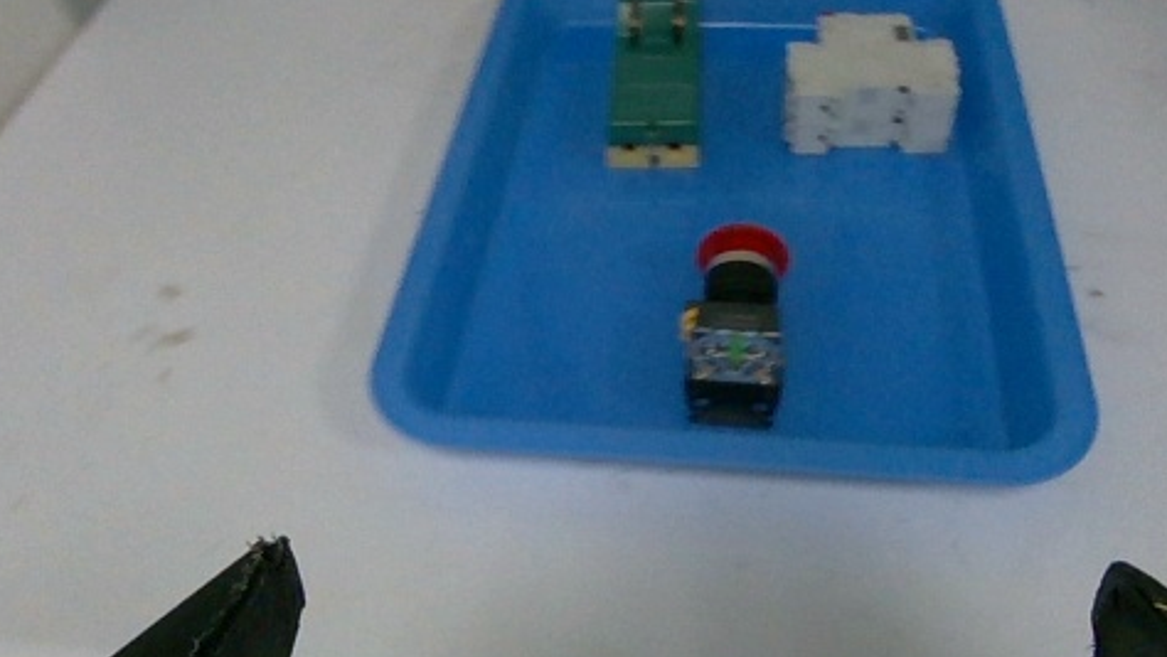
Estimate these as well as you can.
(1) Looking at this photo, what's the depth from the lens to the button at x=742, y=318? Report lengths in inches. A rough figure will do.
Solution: 15 inches
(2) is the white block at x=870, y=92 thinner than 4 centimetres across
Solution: Nope
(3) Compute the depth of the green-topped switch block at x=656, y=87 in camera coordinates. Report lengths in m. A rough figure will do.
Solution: 0.49 metres
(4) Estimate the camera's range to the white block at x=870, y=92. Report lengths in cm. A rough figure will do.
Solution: 46 centimetres
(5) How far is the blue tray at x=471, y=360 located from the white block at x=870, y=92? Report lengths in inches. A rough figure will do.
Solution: 9 inches
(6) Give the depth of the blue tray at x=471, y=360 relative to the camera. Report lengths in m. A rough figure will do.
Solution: 0.42 metres
